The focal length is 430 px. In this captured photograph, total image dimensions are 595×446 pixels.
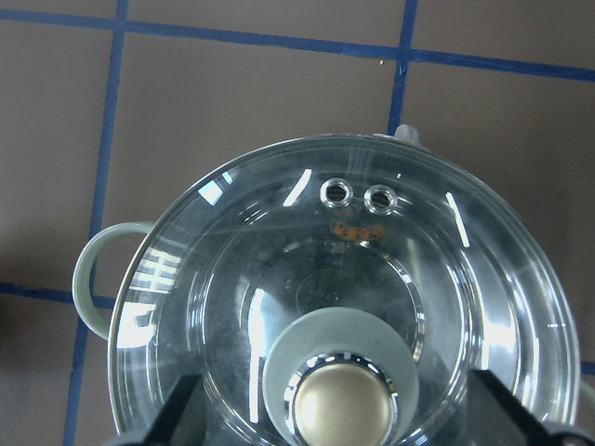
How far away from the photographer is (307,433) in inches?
6.24

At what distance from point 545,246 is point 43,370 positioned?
1.426 ft

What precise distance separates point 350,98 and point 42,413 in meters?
0.377

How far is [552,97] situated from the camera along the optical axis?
1.142 feet

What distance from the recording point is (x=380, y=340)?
172 mm

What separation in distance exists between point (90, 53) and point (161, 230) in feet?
0.765

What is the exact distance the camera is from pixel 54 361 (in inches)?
14.50

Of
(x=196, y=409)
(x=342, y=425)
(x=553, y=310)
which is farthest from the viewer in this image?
(x=553, y=310)

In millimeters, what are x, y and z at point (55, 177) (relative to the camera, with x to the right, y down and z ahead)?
(-214, -36, 369)

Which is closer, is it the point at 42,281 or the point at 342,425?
the point at 342,425

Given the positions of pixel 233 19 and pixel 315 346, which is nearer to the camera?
pixel 315 346

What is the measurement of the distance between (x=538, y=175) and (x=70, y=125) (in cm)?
39.5

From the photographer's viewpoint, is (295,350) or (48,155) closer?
(295,350)

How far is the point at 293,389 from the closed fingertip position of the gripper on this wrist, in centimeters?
1.5

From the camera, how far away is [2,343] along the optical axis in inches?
14.59

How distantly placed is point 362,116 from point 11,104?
303 millimetres

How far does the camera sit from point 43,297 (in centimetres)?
36.9

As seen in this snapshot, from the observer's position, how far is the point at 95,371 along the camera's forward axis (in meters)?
0.366

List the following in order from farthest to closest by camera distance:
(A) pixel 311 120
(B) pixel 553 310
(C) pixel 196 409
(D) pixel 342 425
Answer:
(A) pixel 311 120
(B) pixel 553 310
(D) pixel 342 425
(C) pixel 196 409

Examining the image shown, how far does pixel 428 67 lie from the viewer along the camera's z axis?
0.353m

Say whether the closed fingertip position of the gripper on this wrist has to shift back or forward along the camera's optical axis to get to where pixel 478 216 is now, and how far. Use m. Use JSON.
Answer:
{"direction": "forward", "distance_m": 0.057}

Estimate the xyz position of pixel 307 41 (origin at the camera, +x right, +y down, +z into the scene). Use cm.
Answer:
(0.3, -14.9, 35.8)

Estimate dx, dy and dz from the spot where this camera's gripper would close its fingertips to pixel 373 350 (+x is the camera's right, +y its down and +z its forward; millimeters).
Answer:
(16, -9, 7)

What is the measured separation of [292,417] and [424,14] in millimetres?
327

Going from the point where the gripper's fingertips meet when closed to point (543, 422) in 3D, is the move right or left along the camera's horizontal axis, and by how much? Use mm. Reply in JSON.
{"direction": "right", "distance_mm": 107}

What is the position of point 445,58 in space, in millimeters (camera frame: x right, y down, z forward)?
(117, -133, 352)

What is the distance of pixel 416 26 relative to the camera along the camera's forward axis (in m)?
0.354
